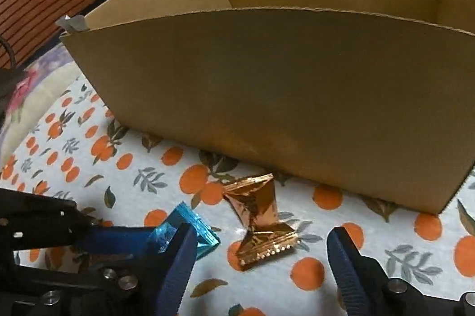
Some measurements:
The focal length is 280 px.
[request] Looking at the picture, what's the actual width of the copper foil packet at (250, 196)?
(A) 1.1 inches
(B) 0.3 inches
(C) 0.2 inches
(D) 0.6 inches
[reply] (A)
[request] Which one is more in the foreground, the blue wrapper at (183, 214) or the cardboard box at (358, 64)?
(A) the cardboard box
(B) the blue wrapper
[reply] (A)
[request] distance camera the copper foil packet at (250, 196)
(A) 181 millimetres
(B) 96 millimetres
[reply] (A)
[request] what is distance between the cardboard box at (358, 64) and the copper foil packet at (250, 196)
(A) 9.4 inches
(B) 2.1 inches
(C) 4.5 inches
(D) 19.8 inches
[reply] (C)
